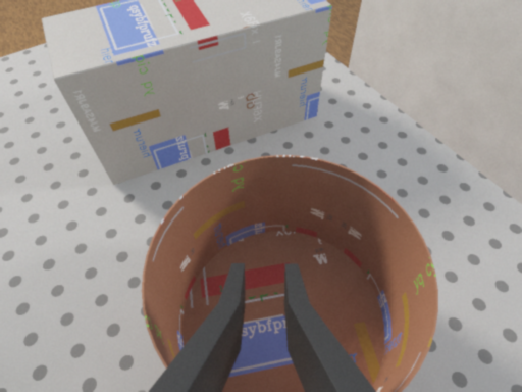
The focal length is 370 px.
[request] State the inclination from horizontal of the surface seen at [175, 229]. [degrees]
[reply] About 89°.
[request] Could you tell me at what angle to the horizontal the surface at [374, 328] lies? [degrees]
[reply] About 0°.
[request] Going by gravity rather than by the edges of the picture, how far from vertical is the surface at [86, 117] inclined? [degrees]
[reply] About 0°.
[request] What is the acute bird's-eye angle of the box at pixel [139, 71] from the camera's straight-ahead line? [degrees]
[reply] About 67°.
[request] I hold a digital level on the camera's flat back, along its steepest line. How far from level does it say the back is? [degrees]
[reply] About 35°.
